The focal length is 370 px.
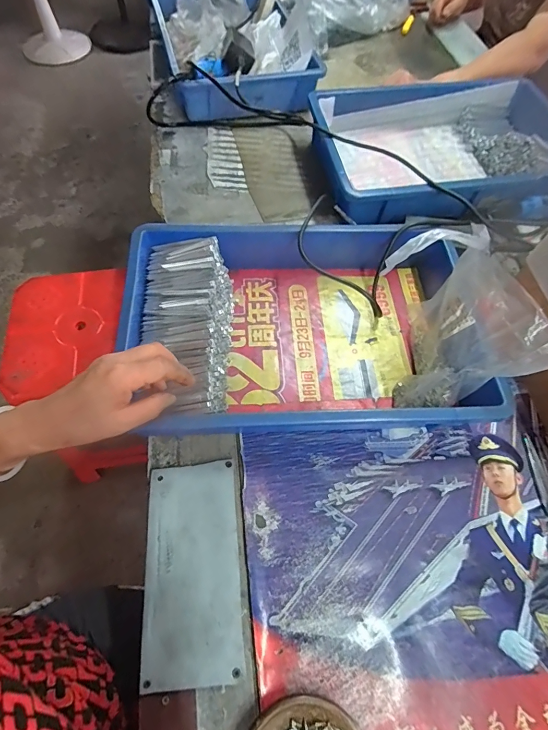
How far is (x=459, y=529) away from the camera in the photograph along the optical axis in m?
0.41

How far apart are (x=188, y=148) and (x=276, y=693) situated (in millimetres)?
810

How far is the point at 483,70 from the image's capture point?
75.9 centimetres

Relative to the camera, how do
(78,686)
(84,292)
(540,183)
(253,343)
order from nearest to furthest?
(78,686) < (253,343) < (540,183) < (84,292)

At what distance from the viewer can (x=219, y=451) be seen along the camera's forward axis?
440 millimetres

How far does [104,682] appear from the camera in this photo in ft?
1.17

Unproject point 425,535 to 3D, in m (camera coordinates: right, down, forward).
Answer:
(0.165, 0.187, 0.410)

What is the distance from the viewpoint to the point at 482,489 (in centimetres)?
43.4

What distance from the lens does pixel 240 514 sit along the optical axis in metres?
0.40

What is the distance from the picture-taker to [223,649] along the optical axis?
1.117 feet

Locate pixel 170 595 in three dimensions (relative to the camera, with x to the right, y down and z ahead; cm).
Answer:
(-10.2, 22.7, 35.8)

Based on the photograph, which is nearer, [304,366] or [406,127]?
[304,366]

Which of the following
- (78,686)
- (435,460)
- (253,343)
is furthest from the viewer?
(253,343)

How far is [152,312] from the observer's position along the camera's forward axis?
449 mm

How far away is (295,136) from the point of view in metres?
0.73

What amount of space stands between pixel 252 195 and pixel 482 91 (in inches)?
19.01

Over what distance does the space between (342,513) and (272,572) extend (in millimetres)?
98

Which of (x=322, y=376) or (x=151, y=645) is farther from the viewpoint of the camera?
(x=322, y=376)

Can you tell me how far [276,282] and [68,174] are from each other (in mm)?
1472

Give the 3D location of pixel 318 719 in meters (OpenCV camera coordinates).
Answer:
(0.038, 0.309, 0.320)

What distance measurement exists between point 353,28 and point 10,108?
1.60m

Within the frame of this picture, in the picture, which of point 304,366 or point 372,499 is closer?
point 372,499

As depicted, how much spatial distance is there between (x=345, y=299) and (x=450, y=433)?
229mm
